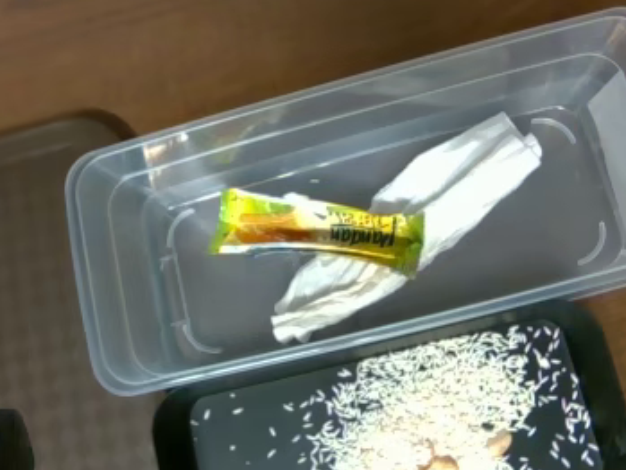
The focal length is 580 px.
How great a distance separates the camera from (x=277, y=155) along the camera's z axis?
0.373 meters

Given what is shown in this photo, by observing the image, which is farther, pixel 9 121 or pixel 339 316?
pixel 9 121

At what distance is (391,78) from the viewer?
30.9 centimetres

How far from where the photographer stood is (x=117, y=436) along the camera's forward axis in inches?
15.22

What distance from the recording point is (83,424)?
0.391m

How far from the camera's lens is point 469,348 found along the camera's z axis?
365 millimetres

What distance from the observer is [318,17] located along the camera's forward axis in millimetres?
426

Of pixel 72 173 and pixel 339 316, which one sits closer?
pixel 72 173

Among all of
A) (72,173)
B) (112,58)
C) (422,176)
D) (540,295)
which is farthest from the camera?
(112,58)

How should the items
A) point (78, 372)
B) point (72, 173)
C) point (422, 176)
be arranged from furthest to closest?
1. point (78, 372)
2. point (422, 176)
3. point (72, 173)

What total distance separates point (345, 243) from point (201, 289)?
10.6cm

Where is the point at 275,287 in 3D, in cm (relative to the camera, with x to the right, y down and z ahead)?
(-2.5, 3.5, 38.6)

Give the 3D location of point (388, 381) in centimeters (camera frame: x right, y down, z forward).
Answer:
(4.8, 9.3, 36.8)

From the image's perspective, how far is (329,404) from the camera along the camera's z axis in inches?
14.59

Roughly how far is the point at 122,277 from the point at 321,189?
0.465 ft

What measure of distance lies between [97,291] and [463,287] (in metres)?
0.219

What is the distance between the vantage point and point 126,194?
13.86 inches

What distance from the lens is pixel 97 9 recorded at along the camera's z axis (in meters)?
0.453

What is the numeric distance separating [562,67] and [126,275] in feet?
0.903

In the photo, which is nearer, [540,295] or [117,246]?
[540,295]

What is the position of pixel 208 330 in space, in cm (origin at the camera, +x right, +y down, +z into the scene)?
(-7.0, 6.4, 38.8)

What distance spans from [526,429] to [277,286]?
0.179 meters

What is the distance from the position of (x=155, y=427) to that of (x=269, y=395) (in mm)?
77
